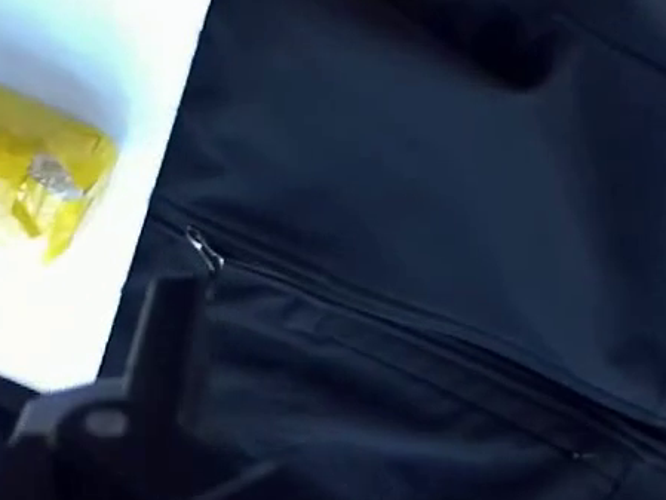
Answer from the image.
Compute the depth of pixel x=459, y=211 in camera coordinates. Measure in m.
0.547 meters
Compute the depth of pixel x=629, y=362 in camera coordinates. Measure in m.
0.557 meters
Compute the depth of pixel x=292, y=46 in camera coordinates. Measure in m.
0.524 meters
